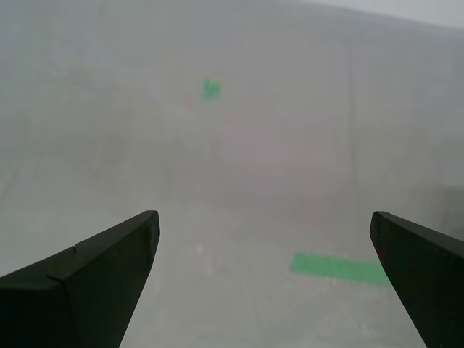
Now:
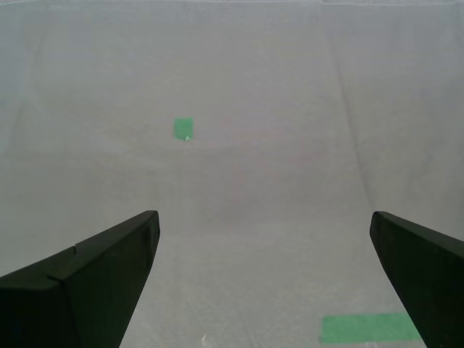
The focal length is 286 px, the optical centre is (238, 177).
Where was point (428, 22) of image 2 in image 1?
[433, 45]
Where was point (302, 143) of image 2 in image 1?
[306, 120]
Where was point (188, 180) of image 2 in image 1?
[207, 130]
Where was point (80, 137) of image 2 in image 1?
[125, 81]
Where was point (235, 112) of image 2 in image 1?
[256, 86]
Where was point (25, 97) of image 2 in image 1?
[86, 43]
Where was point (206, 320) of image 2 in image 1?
[203, 236]
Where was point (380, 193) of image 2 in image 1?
[362, 170]
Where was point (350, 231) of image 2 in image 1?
[332, 194]
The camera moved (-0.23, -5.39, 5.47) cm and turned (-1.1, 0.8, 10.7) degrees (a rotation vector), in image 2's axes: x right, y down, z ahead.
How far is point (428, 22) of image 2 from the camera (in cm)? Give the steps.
Same point in image 1: (433, 45)
Lens distortion: small
With the camera's turn undone = (433, 45) rotated by (1.1, -0.8, -10.7) degrees = (401, 6)
Disparity in x = 401 - 428 = -27 px
Pixels from centre = 401 - 238 = 163 px
Depth = (focal length * move right - pixels from centre * move ahead) / disparity = (286 * (-0.23) - 163 * 5.47) / (-27) = (-65.78 - 891.61) / (-27) = -957.39 / (-27) = 35.5 cm
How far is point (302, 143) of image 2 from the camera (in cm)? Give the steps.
Same point in image 1: (306, 120)
Lens distortion: small
With the camera's turn undone = (306, 120) rotated by (1.1, -0.8, -10.7) degrees = (290, 103)
Disparity in y = 103 - 143 = -40 px
Pixels from centre = 103 - 177 = -74 px
Depth = (focal length * move down - pixels from centre * move ahead) / disparity = (286 * (-5.39) - (-74) * 5.47) / (-40) = (-1541.54 - (-404.78)) / (-40) = -1136.76 / (-40) = 28.4 cm
